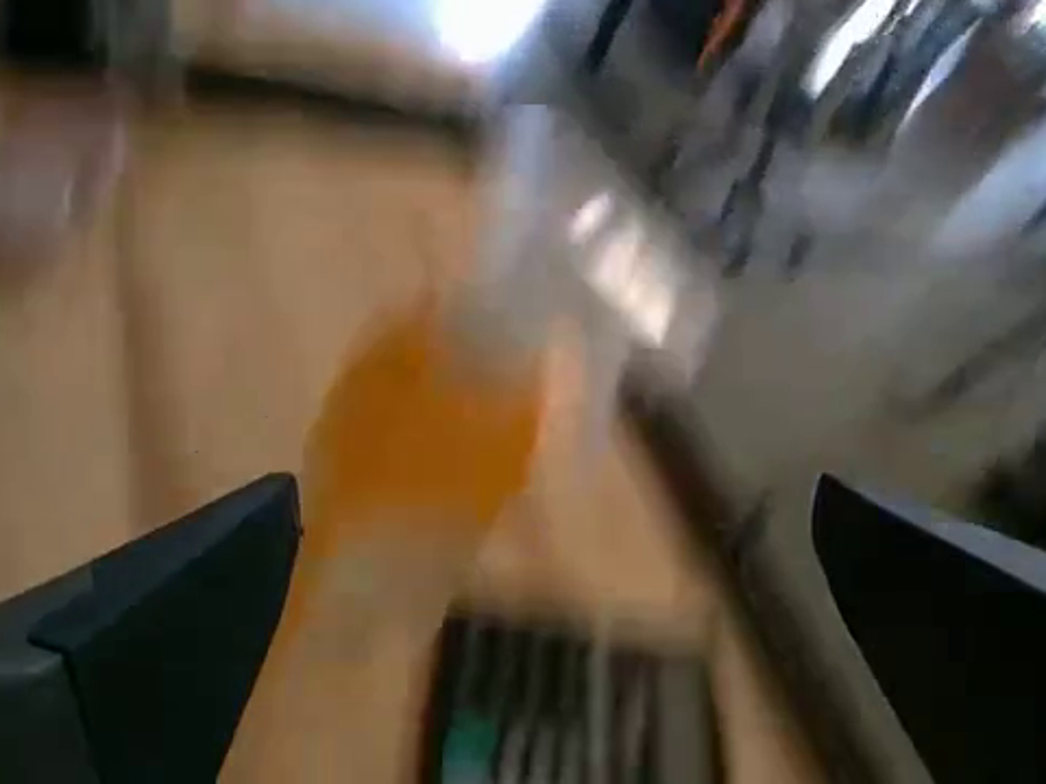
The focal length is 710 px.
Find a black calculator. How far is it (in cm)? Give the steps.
Position in the image: (556, 700)
Opposite edges: (430, 695), (713, 695)
Size in pixels = 713 - 430 = 283 px
Physical size: about 15.0 cm
Depth = focal length * physical size / size in pixels = 710 * 15.0 / 283 = 37.6 cm
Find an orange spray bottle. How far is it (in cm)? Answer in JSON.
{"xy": [415, 447], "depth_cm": 25.7}
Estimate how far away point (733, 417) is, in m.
1.960
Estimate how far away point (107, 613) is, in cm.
6.4
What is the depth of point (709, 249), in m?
2.399
